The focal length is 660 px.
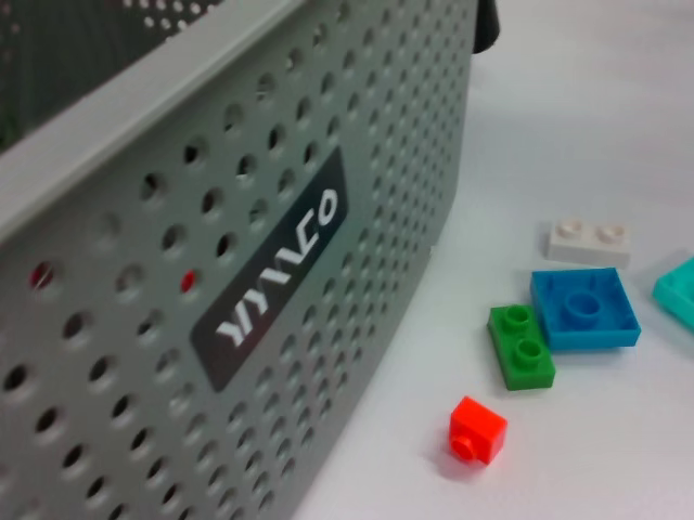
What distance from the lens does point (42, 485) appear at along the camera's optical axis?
0.097 m

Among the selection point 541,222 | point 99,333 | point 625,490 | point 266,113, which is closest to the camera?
point 99,333

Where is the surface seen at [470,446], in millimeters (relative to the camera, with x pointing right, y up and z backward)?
(41, -57, -209)

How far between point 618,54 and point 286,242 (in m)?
0.324

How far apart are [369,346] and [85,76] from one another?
258 mm

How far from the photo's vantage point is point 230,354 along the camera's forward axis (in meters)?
0.130

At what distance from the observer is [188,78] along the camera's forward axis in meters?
0.085

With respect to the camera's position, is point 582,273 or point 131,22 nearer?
point 582,273

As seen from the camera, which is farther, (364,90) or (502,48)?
(502,48)

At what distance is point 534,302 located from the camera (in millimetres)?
254

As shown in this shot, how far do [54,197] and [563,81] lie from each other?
0.349 meters

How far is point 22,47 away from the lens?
1.118ft

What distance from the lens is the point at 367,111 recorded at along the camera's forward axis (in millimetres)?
156

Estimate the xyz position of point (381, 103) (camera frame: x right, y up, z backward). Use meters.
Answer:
(0.010, 0.040, -0.164)

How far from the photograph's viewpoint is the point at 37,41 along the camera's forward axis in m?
0.346

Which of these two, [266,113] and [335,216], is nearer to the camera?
[266,113]

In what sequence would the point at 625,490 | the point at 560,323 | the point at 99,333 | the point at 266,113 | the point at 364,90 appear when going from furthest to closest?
the point at 560,323
the point at 625,490
the point at 364,90
the point at 266,113
the point at 99,333

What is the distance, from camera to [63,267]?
3.38 inches

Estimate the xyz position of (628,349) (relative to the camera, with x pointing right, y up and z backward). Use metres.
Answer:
(0.105, -0.031, -0.243)

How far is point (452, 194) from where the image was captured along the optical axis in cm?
27.9

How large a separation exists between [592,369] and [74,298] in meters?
0.197

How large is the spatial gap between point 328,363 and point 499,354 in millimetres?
88

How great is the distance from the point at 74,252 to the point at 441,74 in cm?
15.2
